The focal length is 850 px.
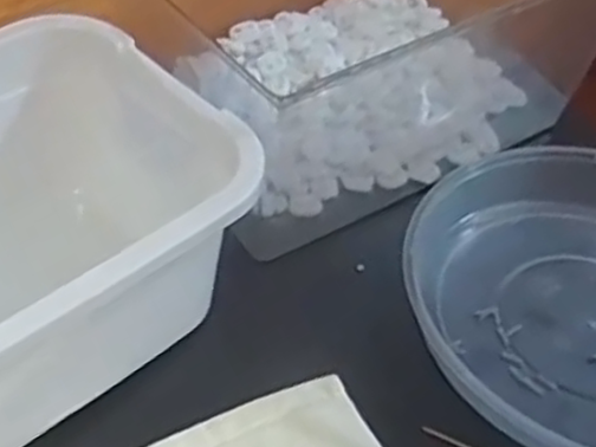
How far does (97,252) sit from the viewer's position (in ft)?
1.82

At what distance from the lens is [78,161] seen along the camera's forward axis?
1.746 ft

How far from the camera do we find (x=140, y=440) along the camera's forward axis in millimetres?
523

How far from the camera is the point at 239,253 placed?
54.6 centimetres

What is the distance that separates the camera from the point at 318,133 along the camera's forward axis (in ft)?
1.99

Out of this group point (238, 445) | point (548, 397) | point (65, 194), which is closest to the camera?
point (238, 445)

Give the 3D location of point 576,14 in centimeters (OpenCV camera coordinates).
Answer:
(19.2, -14.4, 63.4)

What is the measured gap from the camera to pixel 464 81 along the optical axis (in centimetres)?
67.6

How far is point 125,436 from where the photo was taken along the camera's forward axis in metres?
0.52

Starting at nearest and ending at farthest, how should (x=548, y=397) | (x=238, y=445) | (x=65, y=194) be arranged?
(x=238, y=445)
(x=548, y=397)
(x=65, y=194)

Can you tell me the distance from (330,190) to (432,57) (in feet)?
0.54

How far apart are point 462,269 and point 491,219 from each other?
0.05 metres

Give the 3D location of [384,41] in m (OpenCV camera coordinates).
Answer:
(0.064, -0.137, 0.668)

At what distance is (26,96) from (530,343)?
340mm

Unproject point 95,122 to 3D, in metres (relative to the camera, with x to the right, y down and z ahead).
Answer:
(-0.124, -0.062, 0.512)

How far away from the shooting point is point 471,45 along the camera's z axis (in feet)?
2.30

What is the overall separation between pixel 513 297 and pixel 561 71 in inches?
8.46

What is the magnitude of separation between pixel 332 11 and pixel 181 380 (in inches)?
12.55

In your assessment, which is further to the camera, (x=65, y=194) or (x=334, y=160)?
(x=334, y=160)

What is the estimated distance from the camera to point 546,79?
2.247 ft

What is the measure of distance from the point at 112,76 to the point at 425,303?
226 millimetres

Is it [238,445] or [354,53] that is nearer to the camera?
[238,445]
